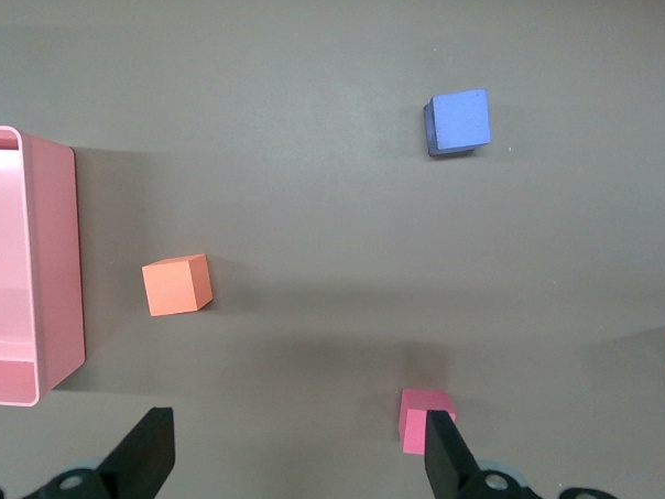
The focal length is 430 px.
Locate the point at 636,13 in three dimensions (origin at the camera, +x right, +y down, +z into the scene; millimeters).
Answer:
(356, -276, 506)

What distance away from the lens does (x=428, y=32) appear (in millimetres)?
519

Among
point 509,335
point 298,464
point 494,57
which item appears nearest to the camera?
point 494,57

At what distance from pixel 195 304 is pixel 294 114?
0.872 feet

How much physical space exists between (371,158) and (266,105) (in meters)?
0.15

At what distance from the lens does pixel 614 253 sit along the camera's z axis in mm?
539

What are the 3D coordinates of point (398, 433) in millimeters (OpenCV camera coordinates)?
(90, 253, 582)

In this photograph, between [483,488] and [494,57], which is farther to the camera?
[494,57]

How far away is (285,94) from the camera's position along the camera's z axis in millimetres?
536

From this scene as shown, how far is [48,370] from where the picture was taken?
50.7cm

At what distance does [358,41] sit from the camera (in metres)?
0.52

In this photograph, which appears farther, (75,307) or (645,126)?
(75,307)

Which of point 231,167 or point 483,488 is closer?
point 483,488

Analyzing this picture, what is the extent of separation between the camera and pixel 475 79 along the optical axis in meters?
0.52

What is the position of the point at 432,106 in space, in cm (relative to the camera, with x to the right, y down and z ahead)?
(11.1, -15.9, 47.7)

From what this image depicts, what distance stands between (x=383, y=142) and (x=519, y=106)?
0.557 feet

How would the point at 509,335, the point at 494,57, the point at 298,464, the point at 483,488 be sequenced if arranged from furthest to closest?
the point at 298,464 → the point at 509,335 → the point at 494,57 → the point at 483,488

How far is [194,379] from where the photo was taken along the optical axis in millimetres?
588

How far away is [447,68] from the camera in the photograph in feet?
1.72

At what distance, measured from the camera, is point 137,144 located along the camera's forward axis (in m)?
0.55

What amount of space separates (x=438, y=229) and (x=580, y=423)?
327 millimetres

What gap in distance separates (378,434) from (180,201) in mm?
415

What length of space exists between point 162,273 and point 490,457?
49.9cm
